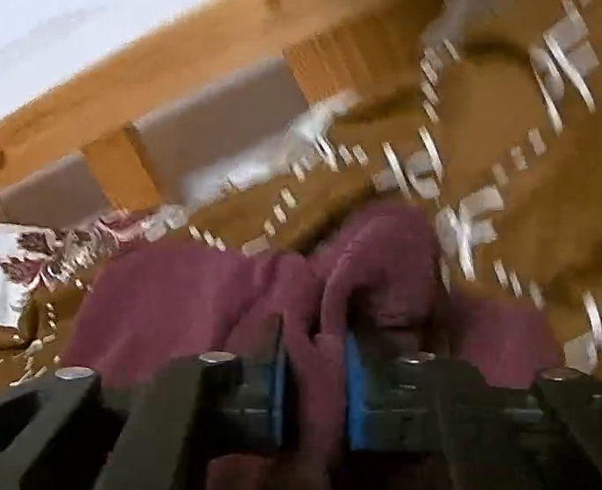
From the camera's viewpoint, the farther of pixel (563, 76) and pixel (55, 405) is pixel (563, 76).
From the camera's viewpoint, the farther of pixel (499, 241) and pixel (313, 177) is pixel (313, 177).
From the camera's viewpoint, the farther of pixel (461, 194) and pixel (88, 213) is pixel (88, 213).
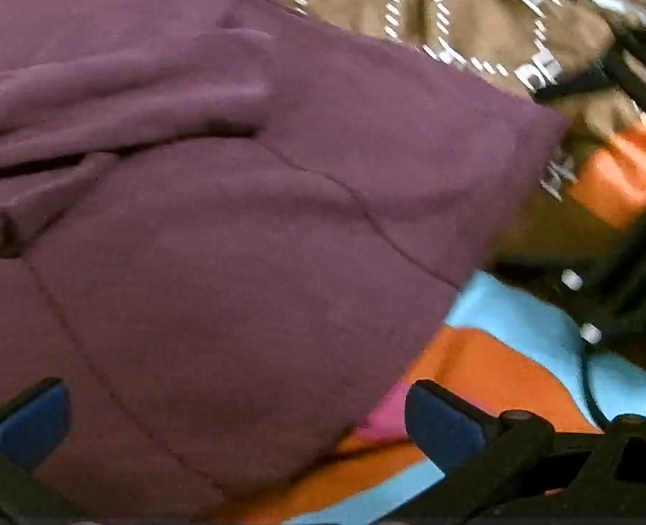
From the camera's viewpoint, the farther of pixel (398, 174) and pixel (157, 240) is pixel (398, 174).
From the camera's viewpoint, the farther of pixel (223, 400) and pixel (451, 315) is pixel (451, 315).
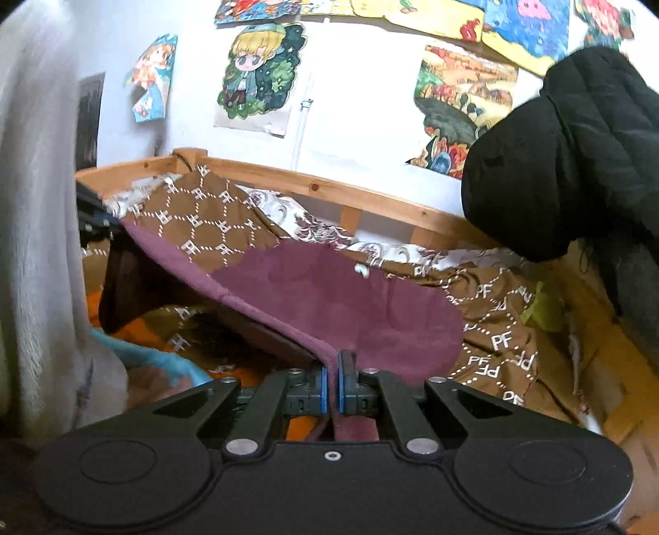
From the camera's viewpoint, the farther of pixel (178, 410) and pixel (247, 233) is pixel (247, 233).
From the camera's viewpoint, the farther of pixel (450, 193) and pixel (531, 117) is pixel (450, 193).
